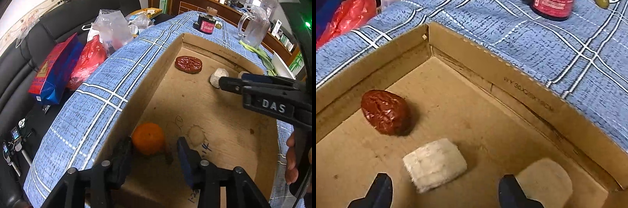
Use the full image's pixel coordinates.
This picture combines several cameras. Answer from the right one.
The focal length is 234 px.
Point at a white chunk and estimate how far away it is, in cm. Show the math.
Position in the image: (435, 164)
Opposite edges: (410, 176), (460, 152)
Apparent size = sqrt((460 - 410)^2 + (176 - 152)^2) = 55 px
True size: about 3.2 cm
Depth = focal length * true size / apparent size = 234 * 3.2 / 55 = 13.6 cm
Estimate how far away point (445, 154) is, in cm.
13.0
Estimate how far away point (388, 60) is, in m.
0.181
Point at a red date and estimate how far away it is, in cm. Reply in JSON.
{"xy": [385, 117], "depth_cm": 15.0}
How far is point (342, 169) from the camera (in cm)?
15.5
